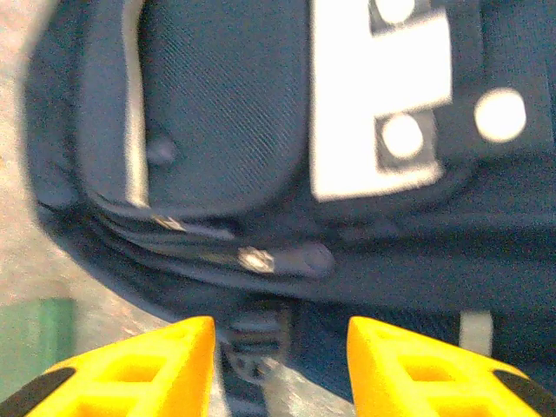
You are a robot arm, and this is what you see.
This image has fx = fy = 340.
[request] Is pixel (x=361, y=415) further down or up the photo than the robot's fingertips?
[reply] Down
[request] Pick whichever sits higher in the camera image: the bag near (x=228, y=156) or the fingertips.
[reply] The bag near (x=228, y=156)
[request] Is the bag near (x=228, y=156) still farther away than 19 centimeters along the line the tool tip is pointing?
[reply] Nope
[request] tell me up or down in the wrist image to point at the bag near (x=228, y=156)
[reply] Up
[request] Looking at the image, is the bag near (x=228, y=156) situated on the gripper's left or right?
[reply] Left
